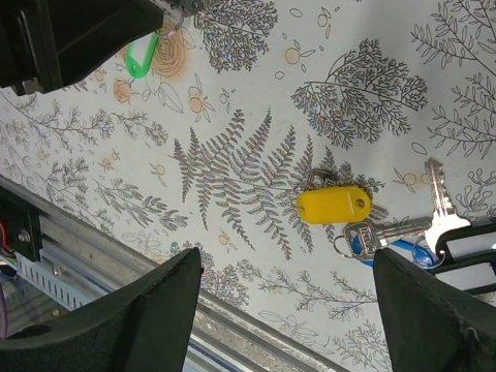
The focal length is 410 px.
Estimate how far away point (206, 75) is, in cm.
26.2
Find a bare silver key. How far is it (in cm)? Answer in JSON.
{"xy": [445, 219], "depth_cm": 21.7}
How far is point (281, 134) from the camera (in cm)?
25.0
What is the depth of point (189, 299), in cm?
13.1
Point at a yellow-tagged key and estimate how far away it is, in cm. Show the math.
Pixel: (329, 205)
Edge pixels: (333, 187), (335, 223)
Size in pixels = sqrt((335 - 333)^2 + (223 - 187)^2) = 36 px
Actual size: about 2.2 cm
Distance from the camera = focal length * actual size / size in pixels = 410 * 2.2 / 36 = 25.1 cm
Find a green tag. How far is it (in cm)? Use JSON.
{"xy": [143, 49], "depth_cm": 27.8}
